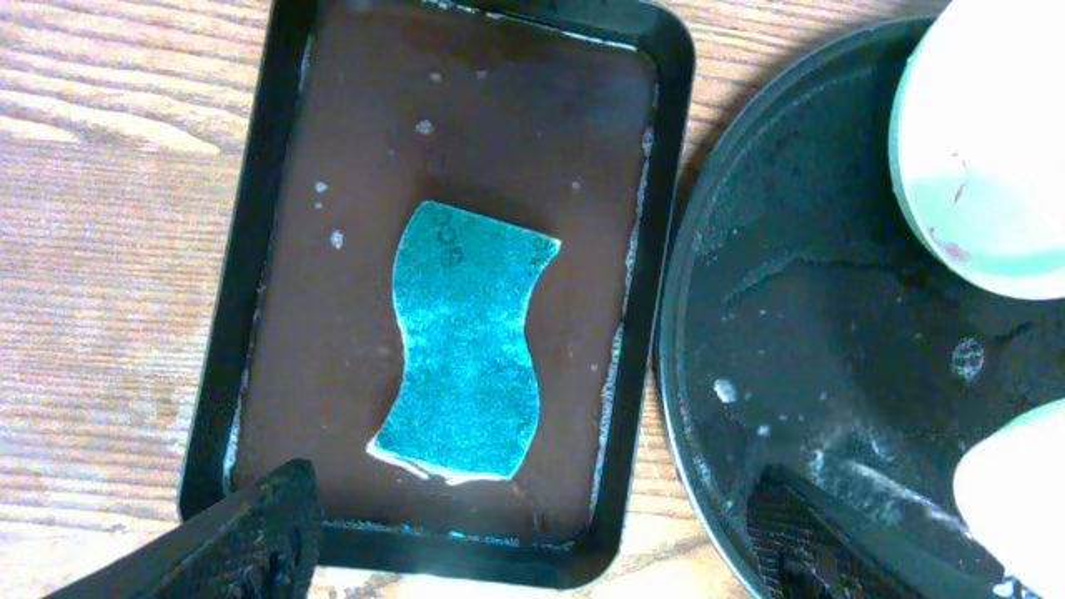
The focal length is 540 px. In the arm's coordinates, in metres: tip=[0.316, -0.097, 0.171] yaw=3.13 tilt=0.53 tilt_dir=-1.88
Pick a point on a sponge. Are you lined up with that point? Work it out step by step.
Sponge: pixel (456, 433)
Going straight down, the gripper lands at: (474, 386)
Gap right in the image ≈ -0.009 m
Gap up in the image ≈ -0.022 m
Image right, in the arm's axes = (cos(yaw), sin(yaw)) = (cos(3.13), sin(3.13)) = (-1.000, 0.012)
Image up, in the arm's axes = (-sin(yaw), cos(yaw)) = (-0.012, -1.000)
Move = gap right × image right + gap up × image up = -0.009 × (-1.000, 0.012) + (-0.022) × (-0.012, -1.000) = (0.009, 0.022) m
Target = tip + move = (0.316, -0.097) + (0.009, 0.022) = (0.325, -0.075) m
Distance to move = √(0.009² + 0.022²) = 0.024 m
Lined up (within 0.02 m)? 0.024 ≥ 0.02, so no
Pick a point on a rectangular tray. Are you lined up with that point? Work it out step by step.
Rectangular tray: pixel (634, 24)
Going straight down, the gripper lands at: (474, 386)
Gap right in the image ≈ 0.072 m
Gap up in the image ≈ 0.176 m
Image right, in the arm's axes = (cos(yaw), sin(yaw)) = (cos(3.13), sin(3.13)) = (-1.000, 0.012)
Image up, in the arm's axes = (-sin(yaw), cos(yaw)) = (-0.012, -1.000)
Move = gap right × image right + gap up × image up = 0.072 × (-1.000, 0.012) + 0.176 × (-0.012, -1.000) = (-0.074, -0.175) m
Target = tip + move = (0.316, -0.097) + (-0.074, -0.175) = (0.242, -0.272) m
Distance to move = √((-0.074)² + (-0.175)²) = 0.190 m
Lined up (within 0.02 m)? 0.190 ≥ 0.02, so no
